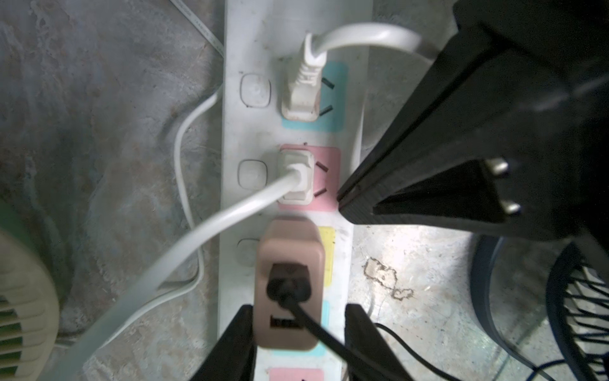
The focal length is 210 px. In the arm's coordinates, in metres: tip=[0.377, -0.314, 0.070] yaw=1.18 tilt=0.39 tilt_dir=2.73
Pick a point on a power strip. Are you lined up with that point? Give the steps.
Power strip: pixel (267, 25)
Spot straight below the gripper: (301, 313)
Gap right in the image ≈ -0.017 m
Gap up in the image ≈ 0.130 m
Image right, in the arm's axes = (cos(yaw), sin(yaw)) = (cos(1.18), sin(1.18)) = (0.381, 0.925)
Image up, in the arm's axes = (-sin(yaw), cos(yaw)) = (-0.925, 0.381)
Move = gap right × image right + gap up × image up = -0.017 × (0.381, 0.925) + 0.130 × (-0.925, 0.381) = (-0.127, 0.034) m
Goal = tip + move = (0.377, -0.314) + (-0.127, 0.034) = (0.250, -0.280) m
Distance to move = √((-0.127)² + 0.034²) = 0.131 m
Lined up (within 0.02 m)? 0.131 ≥ 0.02, so no
